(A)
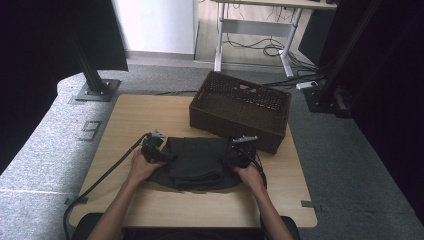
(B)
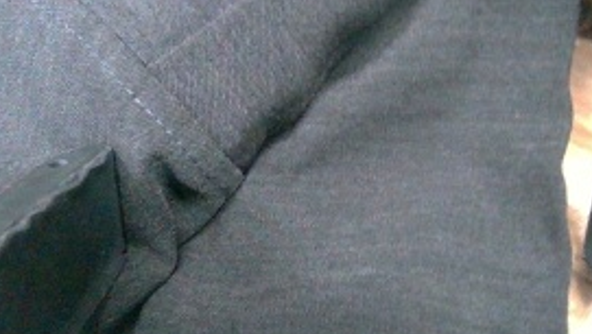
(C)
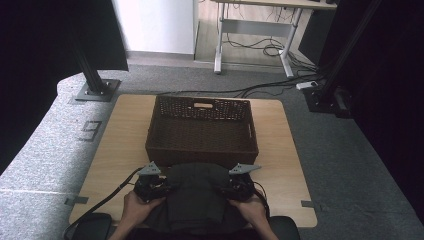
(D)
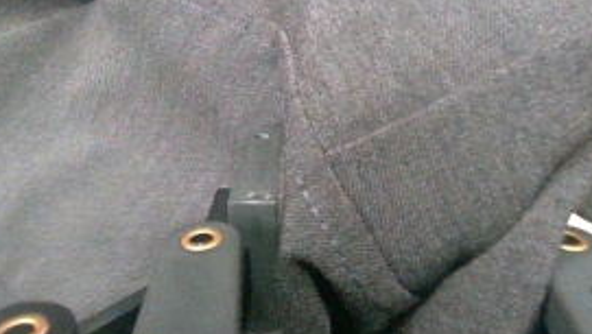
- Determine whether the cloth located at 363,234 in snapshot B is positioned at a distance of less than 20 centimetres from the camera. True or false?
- True.
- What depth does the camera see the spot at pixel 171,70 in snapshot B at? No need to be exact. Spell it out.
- Eight centimetres.
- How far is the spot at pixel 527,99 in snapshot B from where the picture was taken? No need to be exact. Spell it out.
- Nine centimetres.
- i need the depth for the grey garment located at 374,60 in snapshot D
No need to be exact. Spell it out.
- Eight centimetres.
